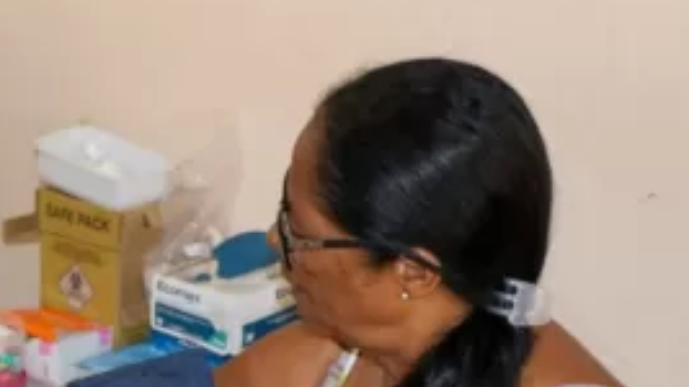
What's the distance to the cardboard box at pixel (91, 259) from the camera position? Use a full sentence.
Looking through the camera, the cardboard box at pixel (91, 259) is about 2.40 meters away.
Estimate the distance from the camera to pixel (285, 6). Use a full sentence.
The photo places pixel (285, 6) at a depth of 2.34 meters.
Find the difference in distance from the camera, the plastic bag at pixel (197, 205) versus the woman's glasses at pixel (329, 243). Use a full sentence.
The depth offset of the plastic bag at pixel (197, 205) relative to the woman's glasses at pixel (329, 243) is 0.70 meters.
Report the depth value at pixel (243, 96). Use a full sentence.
Seen from the camera, pixel (243, 96) lies at a depth of 2.42 meters.
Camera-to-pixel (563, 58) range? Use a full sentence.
The distance between the lens and pixel (563, 58) is 2.14 meters.
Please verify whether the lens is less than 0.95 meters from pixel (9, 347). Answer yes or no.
no
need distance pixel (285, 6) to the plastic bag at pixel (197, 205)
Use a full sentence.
As the crow flies, pixel (285, 6) to the plastic bag at pixel (197, 205) is 0.25 meters.
